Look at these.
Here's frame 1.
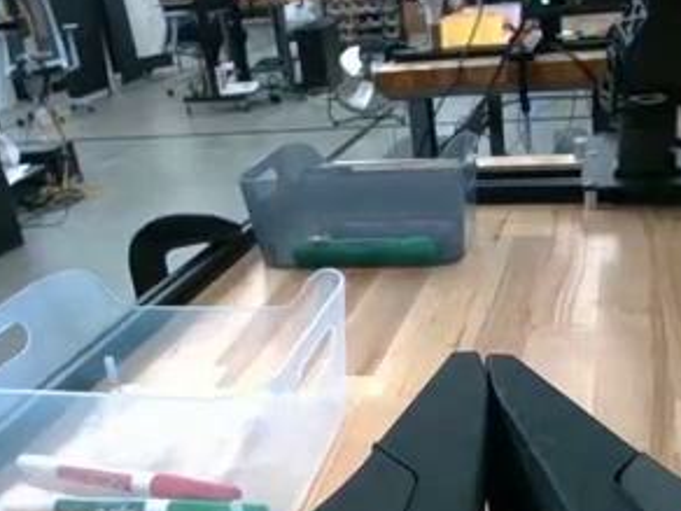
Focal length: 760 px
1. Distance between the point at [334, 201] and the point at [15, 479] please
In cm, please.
~34.0 centimetres
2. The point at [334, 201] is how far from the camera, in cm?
~64.1 centimetres
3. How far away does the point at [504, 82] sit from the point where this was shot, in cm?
~170.9 centimetres
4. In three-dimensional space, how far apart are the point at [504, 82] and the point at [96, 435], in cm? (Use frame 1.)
~151.6 centimetres
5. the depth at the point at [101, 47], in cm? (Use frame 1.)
~480.4 centimetres
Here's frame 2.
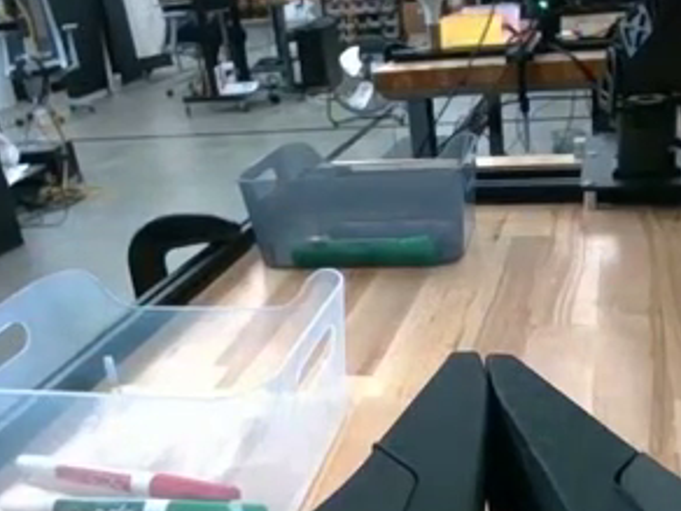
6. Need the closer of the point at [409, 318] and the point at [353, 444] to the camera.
The point at [353, 444]
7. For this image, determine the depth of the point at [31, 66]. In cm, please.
~445.4 centimetres
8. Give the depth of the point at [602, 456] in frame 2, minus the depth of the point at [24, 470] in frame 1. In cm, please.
-30.1 centimetres
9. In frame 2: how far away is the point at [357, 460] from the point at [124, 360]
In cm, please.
~20.1 centimetres
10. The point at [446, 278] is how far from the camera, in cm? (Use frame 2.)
~60.6 centimetres
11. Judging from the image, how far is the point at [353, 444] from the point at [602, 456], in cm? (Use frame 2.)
~35.5 centimetres
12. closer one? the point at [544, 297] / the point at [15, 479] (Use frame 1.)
The point at [15, 479]
